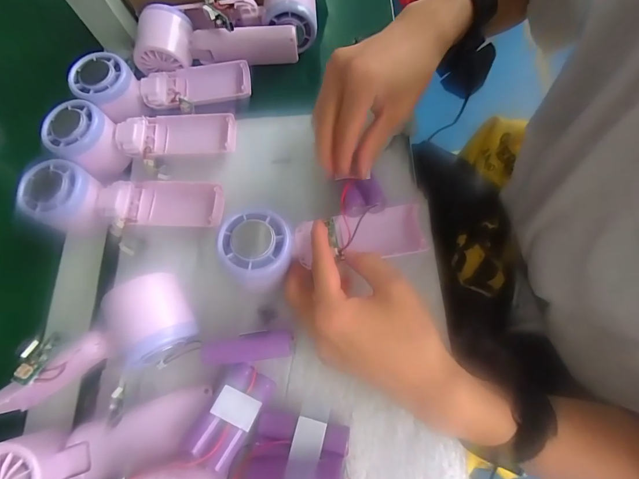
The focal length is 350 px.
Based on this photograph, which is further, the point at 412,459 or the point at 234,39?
the point at 234,39

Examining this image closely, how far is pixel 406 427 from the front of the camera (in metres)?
0.254

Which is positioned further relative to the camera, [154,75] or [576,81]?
[154,75]

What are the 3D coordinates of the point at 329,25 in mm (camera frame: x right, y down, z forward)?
(11, -250, 405)

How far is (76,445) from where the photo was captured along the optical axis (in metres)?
0.245

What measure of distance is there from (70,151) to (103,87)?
69 millimetres

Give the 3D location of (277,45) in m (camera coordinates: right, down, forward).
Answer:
(-0.043, -0.200, 0.358)

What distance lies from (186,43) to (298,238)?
24.5cm

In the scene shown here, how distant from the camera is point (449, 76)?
313mm

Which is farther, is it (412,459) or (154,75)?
(154,75)

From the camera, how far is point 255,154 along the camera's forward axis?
336 mm

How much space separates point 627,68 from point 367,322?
227mm

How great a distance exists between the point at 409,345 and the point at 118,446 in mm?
218

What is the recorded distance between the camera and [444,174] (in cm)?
39.0

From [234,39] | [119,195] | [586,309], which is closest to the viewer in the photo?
[586,309]

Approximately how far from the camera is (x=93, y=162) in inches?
12.59

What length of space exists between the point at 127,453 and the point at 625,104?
1.323ft

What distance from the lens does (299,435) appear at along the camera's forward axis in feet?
0.787

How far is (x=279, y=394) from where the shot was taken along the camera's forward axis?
10.49 inches

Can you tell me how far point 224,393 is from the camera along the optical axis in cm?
24.8

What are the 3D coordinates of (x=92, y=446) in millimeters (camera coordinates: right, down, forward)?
(-161, 147, 246)

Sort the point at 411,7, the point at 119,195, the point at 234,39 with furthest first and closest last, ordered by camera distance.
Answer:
the point at 234,39 → the point at 119,195 → the point at 411,7

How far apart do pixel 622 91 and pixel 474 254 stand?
0.175m
